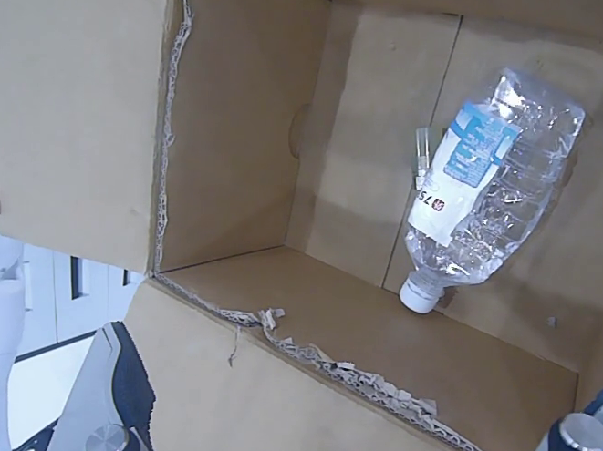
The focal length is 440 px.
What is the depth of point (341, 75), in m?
0.38
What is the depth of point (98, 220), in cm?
31.5
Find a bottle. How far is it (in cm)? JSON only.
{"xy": [498, 163], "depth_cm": 28.5}
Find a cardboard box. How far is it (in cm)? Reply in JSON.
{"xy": [214, 80], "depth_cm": 29.9}
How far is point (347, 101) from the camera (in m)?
0.38
